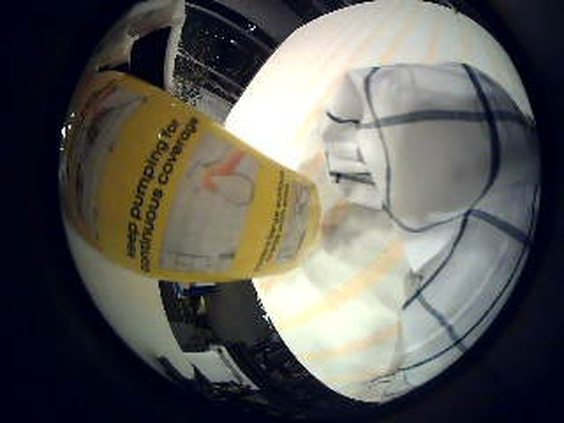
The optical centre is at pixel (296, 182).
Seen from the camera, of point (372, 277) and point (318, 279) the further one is point (318, 279).
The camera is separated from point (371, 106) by 6.3 cm.
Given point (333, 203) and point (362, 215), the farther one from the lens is point (333, 203).
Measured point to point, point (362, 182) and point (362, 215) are 3.2 cm apart.
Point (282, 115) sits 28.4 cm from the camera.
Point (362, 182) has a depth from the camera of 11.9 cm.
